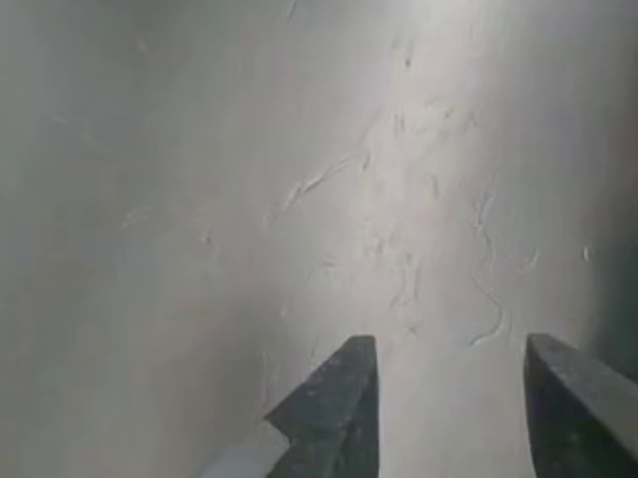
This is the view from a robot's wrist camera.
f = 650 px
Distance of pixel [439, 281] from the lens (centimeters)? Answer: 30.8 centimeters.
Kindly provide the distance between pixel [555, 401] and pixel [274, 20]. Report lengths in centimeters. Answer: 27.4 centimeters.
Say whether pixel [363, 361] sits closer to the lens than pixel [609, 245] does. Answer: Yes.
